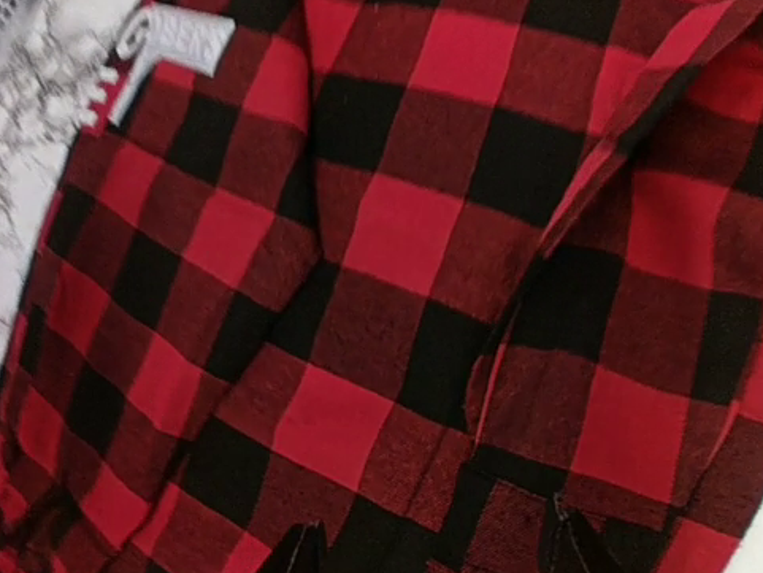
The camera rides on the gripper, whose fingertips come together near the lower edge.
Up or down in image to aim the gripper at the flannel @ [521, 180] = Up.
the flannel @ [521, 180] lateral side relative to the gripper = Right.
jaw tips to the flannel @ [521, 180] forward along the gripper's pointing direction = 5 inches.
